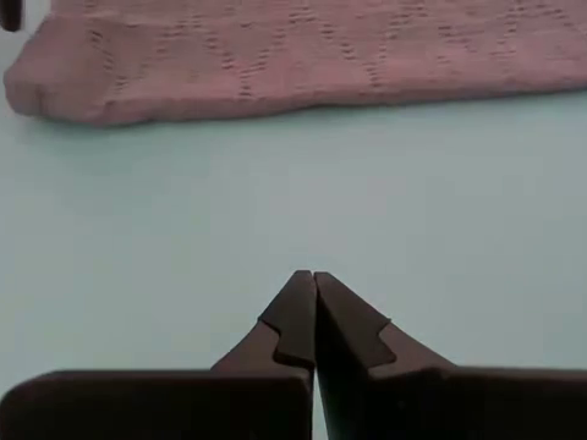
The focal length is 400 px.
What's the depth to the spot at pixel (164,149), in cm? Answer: 24
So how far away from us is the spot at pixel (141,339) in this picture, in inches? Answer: 7
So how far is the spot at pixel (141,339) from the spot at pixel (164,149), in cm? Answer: 11
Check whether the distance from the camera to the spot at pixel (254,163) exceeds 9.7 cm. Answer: yep
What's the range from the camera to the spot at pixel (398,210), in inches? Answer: 9
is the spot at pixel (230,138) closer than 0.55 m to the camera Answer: yep
